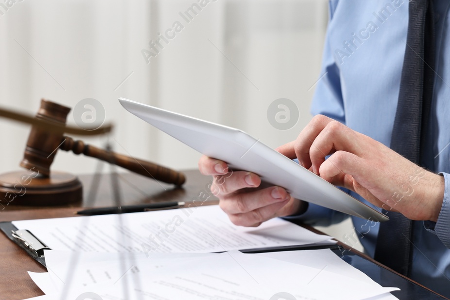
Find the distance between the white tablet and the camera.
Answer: roughly 35.8 inches
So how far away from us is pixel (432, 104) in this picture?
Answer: roughly 42.4 inches
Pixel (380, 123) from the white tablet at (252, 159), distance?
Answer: roughly 11.3 inches
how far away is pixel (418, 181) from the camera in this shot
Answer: roughly 37.0 inches
